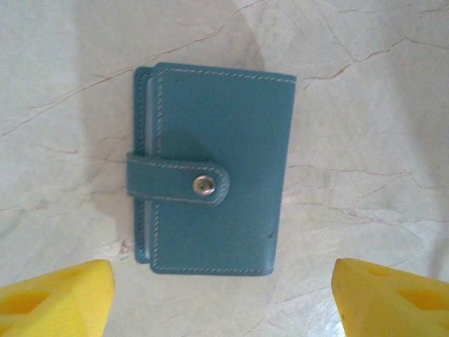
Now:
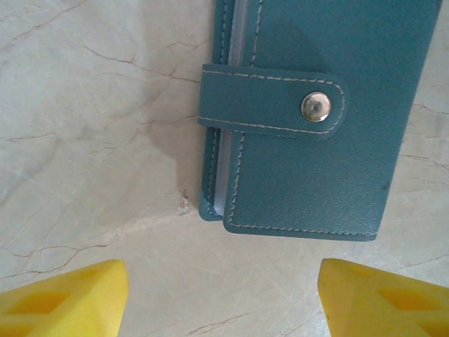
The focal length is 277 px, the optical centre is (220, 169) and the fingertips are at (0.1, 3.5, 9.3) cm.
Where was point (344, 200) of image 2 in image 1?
[238, 247]
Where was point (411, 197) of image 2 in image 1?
[312, 235]
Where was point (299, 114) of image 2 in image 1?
[193, 190]
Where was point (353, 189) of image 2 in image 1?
[243, 238]
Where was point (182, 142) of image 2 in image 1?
[118, 206]
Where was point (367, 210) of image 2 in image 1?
[258, 253]
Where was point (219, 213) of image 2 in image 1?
[148, 259]
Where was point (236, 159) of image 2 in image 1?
[154, 220]
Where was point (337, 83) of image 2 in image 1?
[217, 169]
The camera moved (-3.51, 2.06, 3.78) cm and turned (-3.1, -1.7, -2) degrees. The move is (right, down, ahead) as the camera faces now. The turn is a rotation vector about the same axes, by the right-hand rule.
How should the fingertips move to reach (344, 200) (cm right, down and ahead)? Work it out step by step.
In image 1: (238, 247)
Lens distortion: small
Corrected for the turn = (238, 247) rotated by (3.1, 1.7, 2) degrees = (244, 232)
Parallax in x = 244 - 344 = -100 px
Pixels from centre = 244 - 220 = 24 px
Depth = (focal length * move right - pixels from centre * move ahead) / parallax = (277 * (-3.51) - 24 * 3.78) / (-100) = (-972.27 - 90.72) / (-100) = -1062.99 / (-100) = 10.6 cm
Right of the camera = (x - centre x) * depth / focal length = (344 - 220) * 10.6 / 277 = 4.7 cm
Down from the camera = (y - centre y) * depth / focal length = (200 - 169) * 10.6 / 277 = 1.2 cm
Offset = (right, down, depth) - fingertips = (4.7, 1.2, 10.6) - (0.1, 3.5, 9.3) = (4.6, -2.3, 1.3) cm
If I closed now, would that point be between the fingertips? no
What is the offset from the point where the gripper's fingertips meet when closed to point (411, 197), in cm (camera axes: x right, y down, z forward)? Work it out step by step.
In image 1: (312, 235)
Lens distortion: small
Corrected for the turn = (312, 235) rotated by (3.1, 1.7, 2) degrees = (318, 223)
Parallax in x = 318 - 411 = -93 px
Pixels from centre = 318 - 220 = 98 px
Depth = (focal length * move right - pixels from centre * move ahead) / parallax = (277 * (-3.51) - 98 * 3.78) / (-93) = (-972.27 - 370.44) / (-93) = -1342.71 / (-93) = 14.4 cm
Right of the camera ~ 10.1 cm
Down from the camera ~ 1.5 cm
Offset = (right, down, depth) - fingertips = (10.1, 1.5, 14.4) - (0.1, 3.5, 9.3) = (10.0, -2.0, 5.1) cm
If I closed now, would that point be between the fingertips? no
